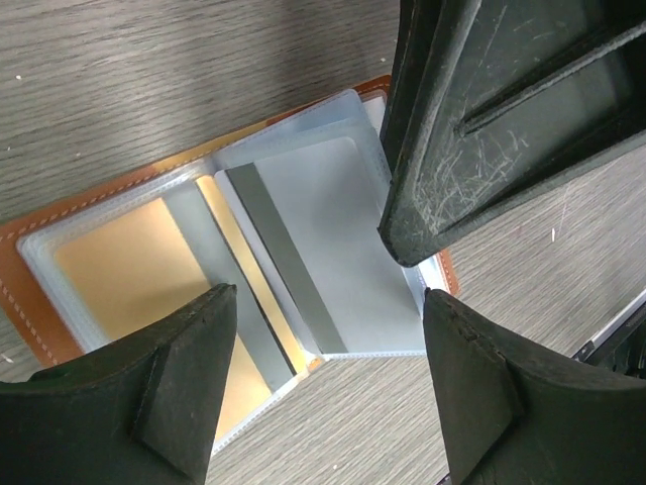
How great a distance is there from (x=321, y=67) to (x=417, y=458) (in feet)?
0.671

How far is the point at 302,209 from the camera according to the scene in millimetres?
141

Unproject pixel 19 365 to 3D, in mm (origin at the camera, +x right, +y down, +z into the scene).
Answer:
(-96, 39, 139)

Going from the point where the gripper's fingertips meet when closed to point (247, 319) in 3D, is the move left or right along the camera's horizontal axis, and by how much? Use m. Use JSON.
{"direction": "left", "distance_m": 0.030}

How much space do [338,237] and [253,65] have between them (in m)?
0.077

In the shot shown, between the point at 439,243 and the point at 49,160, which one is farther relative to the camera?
the point at 49,160

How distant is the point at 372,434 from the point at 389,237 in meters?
0.145

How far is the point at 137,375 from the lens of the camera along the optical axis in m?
0.077

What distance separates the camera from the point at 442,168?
10.6 cm

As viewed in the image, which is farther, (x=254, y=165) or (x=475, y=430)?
(x=254, y=165)

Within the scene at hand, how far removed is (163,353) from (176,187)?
7.1 cm

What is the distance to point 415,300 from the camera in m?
0.138

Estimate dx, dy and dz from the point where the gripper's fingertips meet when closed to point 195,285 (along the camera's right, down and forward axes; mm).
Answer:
(-45, -4, 0)

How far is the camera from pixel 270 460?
7.43 inches

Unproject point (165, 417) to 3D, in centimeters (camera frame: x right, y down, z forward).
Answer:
(-3.2, 3.5, 8.8)

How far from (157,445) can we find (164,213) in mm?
78

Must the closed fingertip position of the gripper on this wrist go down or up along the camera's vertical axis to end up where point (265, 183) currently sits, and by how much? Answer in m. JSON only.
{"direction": "up", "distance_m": 0.038}

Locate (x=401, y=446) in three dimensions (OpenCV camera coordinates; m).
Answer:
(0.041, 0.107, 0.227)

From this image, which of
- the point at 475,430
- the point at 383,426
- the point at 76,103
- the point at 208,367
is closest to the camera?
the point at 475,430

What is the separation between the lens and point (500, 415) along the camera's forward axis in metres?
0.080

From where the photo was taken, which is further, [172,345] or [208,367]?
[208,367]

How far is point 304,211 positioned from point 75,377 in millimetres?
83

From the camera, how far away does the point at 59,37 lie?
134 millimetres

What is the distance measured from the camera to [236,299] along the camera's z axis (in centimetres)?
15.3

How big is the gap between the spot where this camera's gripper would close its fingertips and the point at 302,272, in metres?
0.014

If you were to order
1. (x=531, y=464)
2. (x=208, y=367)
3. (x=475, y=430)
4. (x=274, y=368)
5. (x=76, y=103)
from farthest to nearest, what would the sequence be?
(x=274, y=368)
(x=76, y=103)
(x=208, y=367)
(x=475, y=430)
(x=531, y=464)

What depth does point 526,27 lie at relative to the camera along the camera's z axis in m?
0.100
